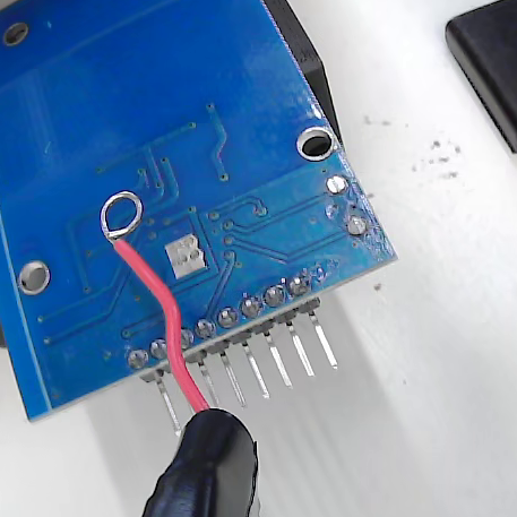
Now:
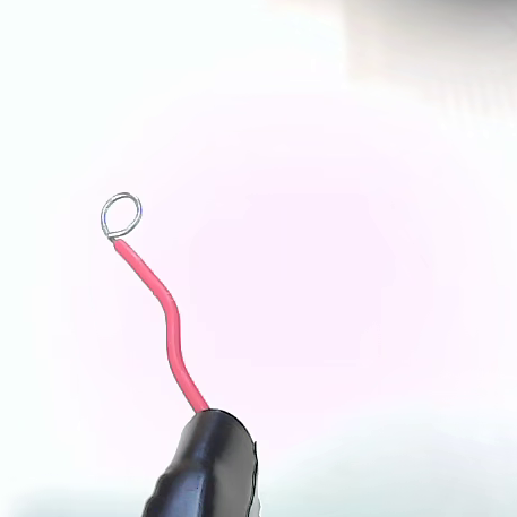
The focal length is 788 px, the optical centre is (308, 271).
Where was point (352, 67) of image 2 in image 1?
[72, 452]
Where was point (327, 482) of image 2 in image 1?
out of view
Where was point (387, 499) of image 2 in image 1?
out of view
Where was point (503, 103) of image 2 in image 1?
[267, 439]
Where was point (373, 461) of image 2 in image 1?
out of view
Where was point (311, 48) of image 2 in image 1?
[20, 437]
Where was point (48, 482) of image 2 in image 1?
out of view
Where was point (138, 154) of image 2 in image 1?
out of view
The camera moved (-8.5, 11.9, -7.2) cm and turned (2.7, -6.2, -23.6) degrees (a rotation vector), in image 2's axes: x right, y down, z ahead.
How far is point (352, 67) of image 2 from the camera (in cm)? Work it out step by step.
Same point in image 1: (72, 452)
Lens distortion: too large to triangulate
Estimated depth: about 30.2 cm
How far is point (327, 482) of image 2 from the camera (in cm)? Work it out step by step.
Same point in image 1: out of view, so can't triangulate
Estimated depth: about 23.2 cm
